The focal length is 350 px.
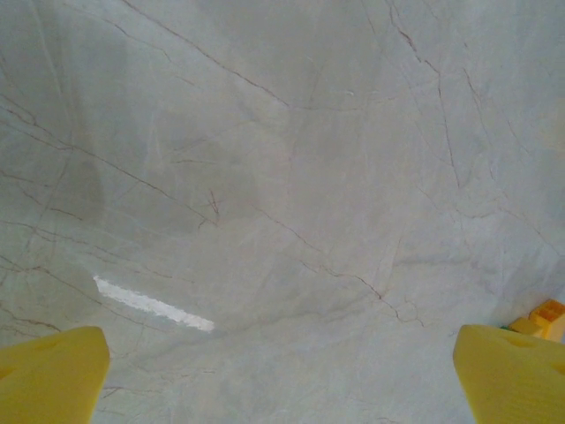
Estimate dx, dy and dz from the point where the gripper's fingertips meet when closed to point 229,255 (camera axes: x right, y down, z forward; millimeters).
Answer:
(-17, -21, 25)

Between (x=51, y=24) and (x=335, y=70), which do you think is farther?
(x=335, y=70)

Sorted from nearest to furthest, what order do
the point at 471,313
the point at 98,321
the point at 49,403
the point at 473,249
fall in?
the point at 49,403, the point at 98,321, the point at 473,249, the point at 471,313

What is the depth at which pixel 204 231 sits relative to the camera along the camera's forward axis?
110mm

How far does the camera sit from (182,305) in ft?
0.378

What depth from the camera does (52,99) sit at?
7.9cm

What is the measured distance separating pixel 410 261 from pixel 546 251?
15.6 cm

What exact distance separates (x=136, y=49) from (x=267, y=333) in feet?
0.355

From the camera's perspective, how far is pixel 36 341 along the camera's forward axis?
0.264ft

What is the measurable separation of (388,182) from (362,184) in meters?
0.015

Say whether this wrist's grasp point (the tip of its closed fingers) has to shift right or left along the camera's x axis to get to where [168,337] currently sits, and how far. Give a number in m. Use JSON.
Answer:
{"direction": "left", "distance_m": 0.038}

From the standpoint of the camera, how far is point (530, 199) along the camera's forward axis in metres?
0.212

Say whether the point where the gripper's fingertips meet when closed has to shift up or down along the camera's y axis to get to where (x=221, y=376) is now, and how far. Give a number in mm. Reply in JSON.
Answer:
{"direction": "down", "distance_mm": 29}

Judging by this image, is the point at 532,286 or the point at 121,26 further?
the point at 532,286

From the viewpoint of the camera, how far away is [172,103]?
93 mm

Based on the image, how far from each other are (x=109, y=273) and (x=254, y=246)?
1.84 inches

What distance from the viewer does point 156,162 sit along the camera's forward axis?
9.6 cm

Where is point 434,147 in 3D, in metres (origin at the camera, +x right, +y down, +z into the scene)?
(0.069, -0.029, 0.151)

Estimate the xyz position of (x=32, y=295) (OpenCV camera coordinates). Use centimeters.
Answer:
(-6.5, 2.2, 9.1)

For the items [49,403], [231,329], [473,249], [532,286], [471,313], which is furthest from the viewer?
[532,286]

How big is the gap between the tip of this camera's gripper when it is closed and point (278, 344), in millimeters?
55

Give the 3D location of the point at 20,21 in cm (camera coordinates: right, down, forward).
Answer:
(-5.4, -4.0, 7.2)

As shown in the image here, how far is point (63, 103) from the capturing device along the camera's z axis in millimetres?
81

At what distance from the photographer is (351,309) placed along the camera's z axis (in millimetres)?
161

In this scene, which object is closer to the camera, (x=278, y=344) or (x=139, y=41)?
(x=139, y=41)

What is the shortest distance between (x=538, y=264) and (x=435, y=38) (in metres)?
0.210

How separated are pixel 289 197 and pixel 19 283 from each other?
82 millimetres
